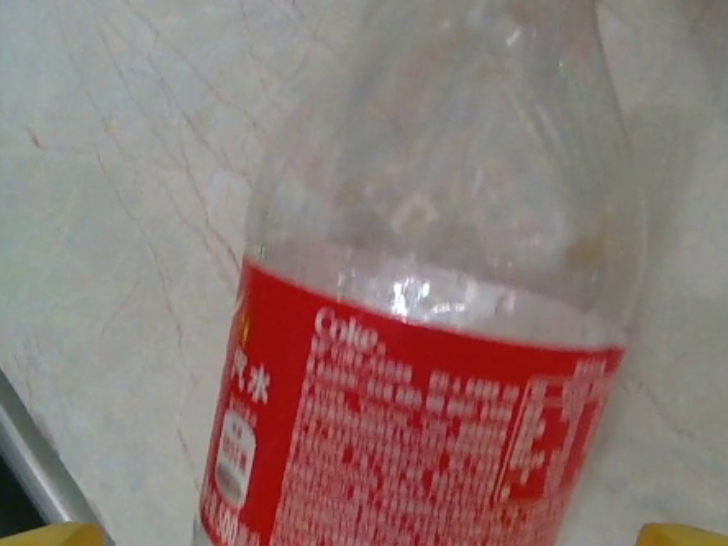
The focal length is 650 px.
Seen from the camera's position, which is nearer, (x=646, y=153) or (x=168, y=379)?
(x=646, y=153)

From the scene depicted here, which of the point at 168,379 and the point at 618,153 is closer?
the point at 618,153

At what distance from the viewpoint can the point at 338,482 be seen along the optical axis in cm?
8.4

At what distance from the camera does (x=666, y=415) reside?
12.5 cm

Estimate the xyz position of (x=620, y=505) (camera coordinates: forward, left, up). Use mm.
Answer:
(130, -53, -48)

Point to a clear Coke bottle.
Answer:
(417, 463)

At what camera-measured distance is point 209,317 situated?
15.6 centimetres

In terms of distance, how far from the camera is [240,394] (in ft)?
0.300

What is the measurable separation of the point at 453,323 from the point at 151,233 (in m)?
0.102

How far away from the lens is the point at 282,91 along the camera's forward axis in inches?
5.55

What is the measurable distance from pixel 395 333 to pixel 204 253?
86 millimetres

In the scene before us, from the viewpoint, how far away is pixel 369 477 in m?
0.083

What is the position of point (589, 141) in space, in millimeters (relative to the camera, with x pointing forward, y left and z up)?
(122, -42, 24)

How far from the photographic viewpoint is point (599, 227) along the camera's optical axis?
12.4 centimetres

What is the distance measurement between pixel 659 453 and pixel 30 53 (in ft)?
0.562

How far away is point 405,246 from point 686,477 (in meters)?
0.083

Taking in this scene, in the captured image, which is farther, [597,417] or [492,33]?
[492,33]

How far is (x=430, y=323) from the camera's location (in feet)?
0.258
